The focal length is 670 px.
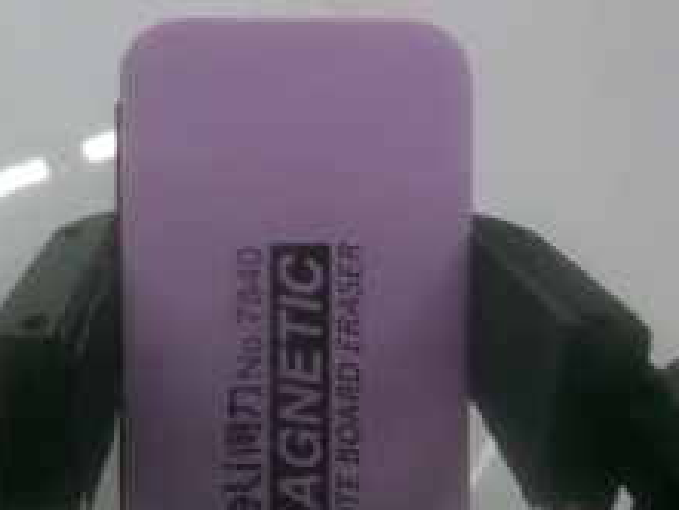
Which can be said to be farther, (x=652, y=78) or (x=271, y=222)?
(x=652, y=78)

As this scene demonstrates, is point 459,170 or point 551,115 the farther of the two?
point 551,115

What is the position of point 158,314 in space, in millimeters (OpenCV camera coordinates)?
(-24, 8, 86)

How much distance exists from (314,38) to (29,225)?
10.7 cm

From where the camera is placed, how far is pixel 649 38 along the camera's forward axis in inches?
10.58

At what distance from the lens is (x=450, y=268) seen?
0.092 metres

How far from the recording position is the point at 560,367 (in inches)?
2.90

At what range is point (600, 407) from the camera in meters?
0.075

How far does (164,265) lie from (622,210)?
0.202 m

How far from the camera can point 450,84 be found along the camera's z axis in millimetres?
93

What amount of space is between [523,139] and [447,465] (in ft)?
0.542

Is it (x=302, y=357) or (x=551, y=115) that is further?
(x=551, y=115)

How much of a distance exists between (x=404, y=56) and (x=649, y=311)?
18.8 cm

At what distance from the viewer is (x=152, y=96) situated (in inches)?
3.41

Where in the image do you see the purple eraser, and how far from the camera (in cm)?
(296, 314), 8.7 cm

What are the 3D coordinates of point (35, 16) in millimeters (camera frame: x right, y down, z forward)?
(-83, -66, 169)

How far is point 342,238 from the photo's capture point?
89 millimetres

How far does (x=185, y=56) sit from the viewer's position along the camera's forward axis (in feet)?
0.287
